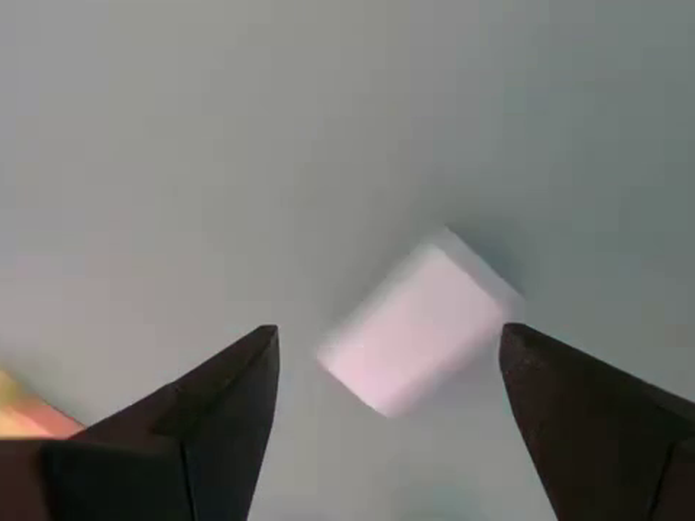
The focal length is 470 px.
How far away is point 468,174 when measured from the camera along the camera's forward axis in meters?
0.129

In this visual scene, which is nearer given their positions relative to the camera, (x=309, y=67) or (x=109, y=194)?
(x=309, y=67)

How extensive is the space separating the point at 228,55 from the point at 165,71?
0.026 metres

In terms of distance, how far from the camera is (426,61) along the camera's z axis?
121mm

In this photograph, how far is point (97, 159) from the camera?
18.4 centimetres

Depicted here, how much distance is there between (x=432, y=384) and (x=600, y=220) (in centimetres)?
6.6

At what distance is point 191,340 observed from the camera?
20.6cm

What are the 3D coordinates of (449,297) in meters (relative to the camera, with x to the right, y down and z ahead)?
(0.029, 0.010, 0.132)

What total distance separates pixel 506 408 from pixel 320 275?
0.248 ft

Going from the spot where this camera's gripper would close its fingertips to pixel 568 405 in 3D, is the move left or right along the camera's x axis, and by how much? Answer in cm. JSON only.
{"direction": "right", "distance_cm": 2.8}

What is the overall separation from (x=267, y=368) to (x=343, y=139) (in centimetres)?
7.7

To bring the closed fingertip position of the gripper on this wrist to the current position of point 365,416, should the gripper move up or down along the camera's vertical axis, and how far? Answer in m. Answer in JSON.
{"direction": "down", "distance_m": 0.041}

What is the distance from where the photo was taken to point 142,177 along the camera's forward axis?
7.03 inches

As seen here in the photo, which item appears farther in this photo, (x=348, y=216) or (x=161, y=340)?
(x=161, y=340)

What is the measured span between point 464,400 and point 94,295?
175mm

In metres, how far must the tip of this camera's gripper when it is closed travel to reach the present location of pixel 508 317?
0.039

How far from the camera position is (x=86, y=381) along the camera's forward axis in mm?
256

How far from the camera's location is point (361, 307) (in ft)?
0.530

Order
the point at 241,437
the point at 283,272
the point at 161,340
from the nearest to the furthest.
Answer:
the point at 241,437 < the point at 283,272 < the point at 161,340

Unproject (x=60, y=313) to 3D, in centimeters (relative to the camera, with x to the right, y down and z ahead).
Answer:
(-14.9, 2.7, 23.9)

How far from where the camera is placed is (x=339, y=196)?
14.8cm

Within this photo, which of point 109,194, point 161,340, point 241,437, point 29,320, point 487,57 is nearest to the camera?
point 241,437

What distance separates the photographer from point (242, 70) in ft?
0.472

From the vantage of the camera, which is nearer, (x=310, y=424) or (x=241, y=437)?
(x=241, y=437)

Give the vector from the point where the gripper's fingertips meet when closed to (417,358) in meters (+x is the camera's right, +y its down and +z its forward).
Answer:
(0.012, 0.011, 0.034)

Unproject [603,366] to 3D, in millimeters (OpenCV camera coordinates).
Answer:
(45, 19, 82)

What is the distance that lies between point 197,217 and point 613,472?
0.151 metres
